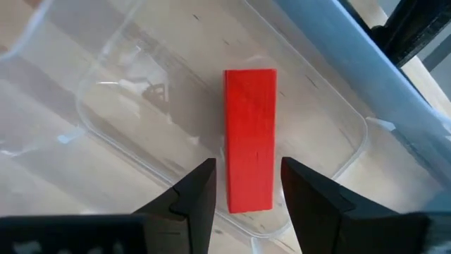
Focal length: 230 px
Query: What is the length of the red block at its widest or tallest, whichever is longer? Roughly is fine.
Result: approx. 85 mm
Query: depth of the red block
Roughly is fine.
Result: approx. 125 mm
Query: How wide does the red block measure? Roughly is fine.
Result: approx. 28 mm
